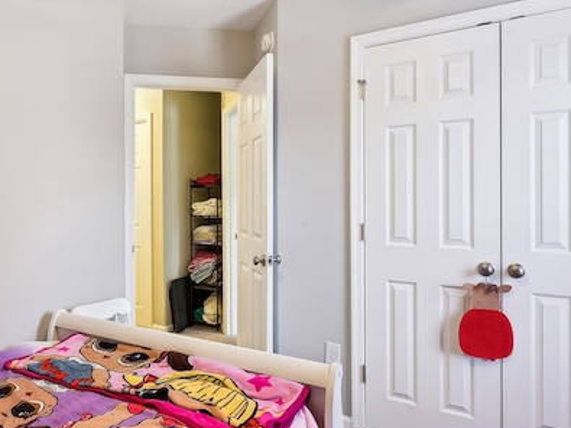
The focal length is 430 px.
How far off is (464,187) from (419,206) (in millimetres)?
215

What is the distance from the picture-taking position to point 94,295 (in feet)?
7.70

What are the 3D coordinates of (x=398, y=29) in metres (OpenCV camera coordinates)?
(0.56, -0.94, 2.27)

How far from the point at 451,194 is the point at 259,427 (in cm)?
150

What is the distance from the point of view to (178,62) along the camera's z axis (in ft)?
9.53

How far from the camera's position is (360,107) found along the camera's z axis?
93.6 inches

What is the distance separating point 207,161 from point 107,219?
6.54 feet

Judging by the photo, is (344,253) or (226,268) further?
(226,268)

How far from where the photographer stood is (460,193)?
7.24ft

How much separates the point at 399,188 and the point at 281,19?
122 centimetres

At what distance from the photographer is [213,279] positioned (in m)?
4.08

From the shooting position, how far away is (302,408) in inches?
54.8

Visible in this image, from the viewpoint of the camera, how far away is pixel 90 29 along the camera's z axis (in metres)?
2.27

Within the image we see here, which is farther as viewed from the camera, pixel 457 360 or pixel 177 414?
pixel 457 360

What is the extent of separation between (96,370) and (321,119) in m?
1.73

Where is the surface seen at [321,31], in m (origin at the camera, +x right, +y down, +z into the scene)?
(0.19, -1.04, 2.47)

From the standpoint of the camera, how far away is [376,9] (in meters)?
2.35

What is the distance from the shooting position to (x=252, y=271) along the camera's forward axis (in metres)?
2.75

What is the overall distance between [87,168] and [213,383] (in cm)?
148

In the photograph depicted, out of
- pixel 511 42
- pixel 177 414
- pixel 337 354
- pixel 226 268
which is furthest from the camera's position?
pixel 226 268

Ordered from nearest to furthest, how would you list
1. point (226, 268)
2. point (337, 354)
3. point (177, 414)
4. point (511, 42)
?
point (177, 414)
point (511, 42)
point (337, 354)
point (226, 268)

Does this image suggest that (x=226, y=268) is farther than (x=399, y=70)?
Yes

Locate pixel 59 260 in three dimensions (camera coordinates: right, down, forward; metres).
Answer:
(-1.20, 0.25, 2.11)
